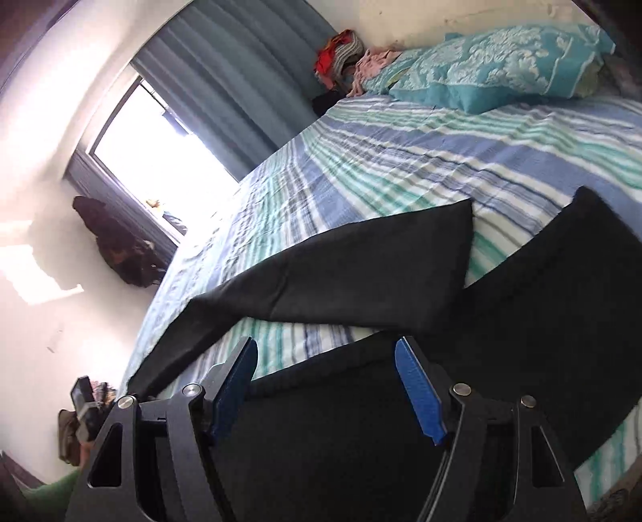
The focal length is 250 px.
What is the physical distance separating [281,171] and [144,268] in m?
2.050

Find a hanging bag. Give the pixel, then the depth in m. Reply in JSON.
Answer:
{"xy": [120, 249], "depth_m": 1.810}

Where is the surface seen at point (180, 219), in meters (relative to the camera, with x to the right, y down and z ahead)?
(-1.920, -0.758, 2.859)

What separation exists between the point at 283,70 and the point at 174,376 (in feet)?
7.563

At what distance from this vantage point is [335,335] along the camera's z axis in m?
0.204

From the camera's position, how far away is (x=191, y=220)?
2.997m

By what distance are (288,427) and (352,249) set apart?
173 mm

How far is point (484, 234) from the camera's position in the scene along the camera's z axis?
16.4 centimetres

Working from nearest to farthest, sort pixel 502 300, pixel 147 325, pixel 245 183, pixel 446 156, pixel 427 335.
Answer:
1. pixel 502 300
2. pixel 427 335
3. pixel 446 156
4. pixel 147 325
5. pixel 245 183

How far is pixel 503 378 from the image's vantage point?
0.096 m

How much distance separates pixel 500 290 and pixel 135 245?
2.673 m

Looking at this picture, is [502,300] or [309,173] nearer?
[502,300]

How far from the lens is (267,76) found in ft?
5.008

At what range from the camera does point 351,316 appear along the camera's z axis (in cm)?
19.8

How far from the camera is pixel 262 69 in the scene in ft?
4.852

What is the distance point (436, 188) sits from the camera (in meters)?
0.245

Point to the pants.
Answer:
(361, 273)

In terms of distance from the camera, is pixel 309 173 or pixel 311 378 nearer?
pixel 311 378

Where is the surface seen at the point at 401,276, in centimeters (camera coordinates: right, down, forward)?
(6.2, 0.0, 18.9)
